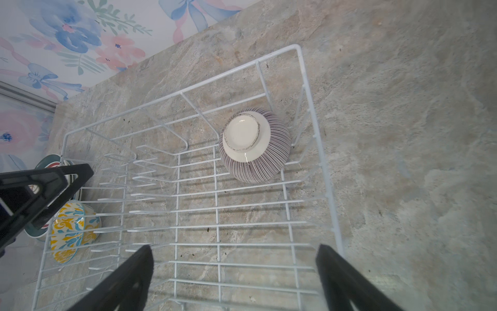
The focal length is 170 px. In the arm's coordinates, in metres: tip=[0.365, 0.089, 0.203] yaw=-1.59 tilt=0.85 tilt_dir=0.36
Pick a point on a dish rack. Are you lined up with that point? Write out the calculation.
Dish rack: at (233, 237)
Going straight down, the gripper lands at: (282, 227)
Offset right in the picture ≈ -0.080 m
Offset up in the picture ≈ -0.015 m
Picture right, in the arm's axes = (cos(yaw), sin(yaw)) = (cos(-1.59), sin(-1.59)) = (-0.019, -1.000)
Picture up, in the arm's axes = (-sin(yaw), cos(yaw)) = (1.000, -0.019)
Move = offset right × picture right + offset up × picture up = -0.080 × (-0.019, -1.000) + (-0.015) × (1.000, -0.019) = (-0.013, 0.080) m
Target = tip + move = (0.365, 0.089) + (-0.013, 0.080) = (0.352, 0.169) m
Length of the move = √((-0.013)² + 0.080²) = 0.081 m
Lined up (within 0.02 m)? 0.081 ≥ 0.02, so no
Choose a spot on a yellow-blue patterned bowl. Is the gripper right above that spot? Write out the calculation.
Yellow-blue patterned bowl: at (68, 237)
Going straight down, the gripper lands at: (282, 227)
Offset right in the picture ≈ -0.425 m
Offset up in the picture ≈ -0.020 m
Picture right, in the arm's axes = (cos(yaw), sin(yaw)) = (cos(-1.59), sin(-1.59)) = (-0.019, -1.000)
Picture up, in the arm's axes = (-sin(yaw), cos(yaw)) = (1.000, -0.019)
Move = offset right × picture right + offset up × picture up = -0.425 × (-0.019, -1.000) + (-0.020) × (1.000, -0.019) = (-0.012, 0.425) m
Target = tip + move = (0.365, 0.089) + (-0.012, 0.425) = (0.353, 0.514) m
Length of the move = √((-0.012)² + 0.425²) = 0.425 m
Lined up (within 0.02 m)? 0.425 ≥ 0.02, so no
